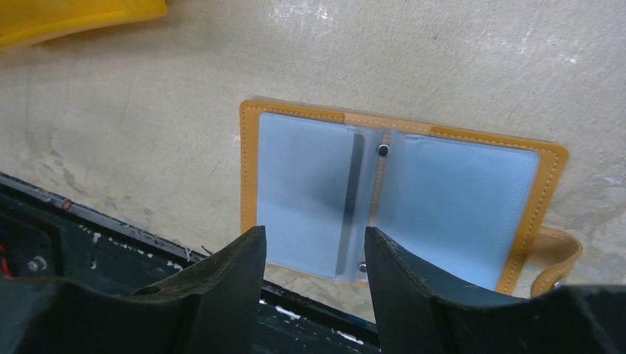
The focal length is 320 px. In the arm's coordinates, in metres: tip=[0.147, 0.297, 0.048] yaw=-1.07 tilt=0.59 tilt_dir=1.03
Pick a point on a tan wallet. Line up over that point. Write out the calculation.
Tan wallet: at (346, 171)
Going straight down, the gripper lands at: (334, 211)
Error right in the picture ≈ 0.006 m
Error up in the picture ≈ 0.024 m
Picture right, in the arm's axes = (cos(yaw), sin(yaw)) = (cos(-1.07), sin(-1.07)) = (0.480, -0.877)
Picture up, in the arm's axes = (-sin(yaw), cos(yaw)) = (0.877, 0.480)
Move = error right · picture right + error up · picture up = 0.006 · (0.480, -0.877) + 0.024 · (0.877, 0.480) = (0.024, 0.006) m
Target = tip + move = (0.147, 0.297) + (0.024, 0.006) = (0.171, 0.303) m
Length of the move = √(0.024² + 0.006²) = 0.025 m
Lined up already (within 0.02 m)? 0.025 ≥ 0.02, so no
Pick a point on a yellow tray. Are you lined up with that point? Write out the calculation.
Yellow tray: at (35, 20)
Going straight down, the gripper lands at: (334, 211)
Error right in the picture ≈ -0.143 m
Error up in the picture ≈ 0.097 m
Picture right, in the arm's axes = (cos(yaw), sin(yaw)) = (cos(-1.07), sin(-1.07)) = (0.480, -0.877)
Picture up, in the arm's axes = (-sin(yaw), cos(yaw)) = (0.877, 0.480)
Move = error right · picture right + error up · picture up = -0.143 · (0.480, -0.877) + 0.097 · (0.877, 0.480) = (0.016, 0.172) m
Target = tip + move = (0.147, 0.297) + (0.016, 0.172) = (0.163, 0.469) m
Length of the move = √(0.016² + 0.172²) = 0.173 m
Lined up (within 0.02 m)? 0.173 ≥ 0.02, so no
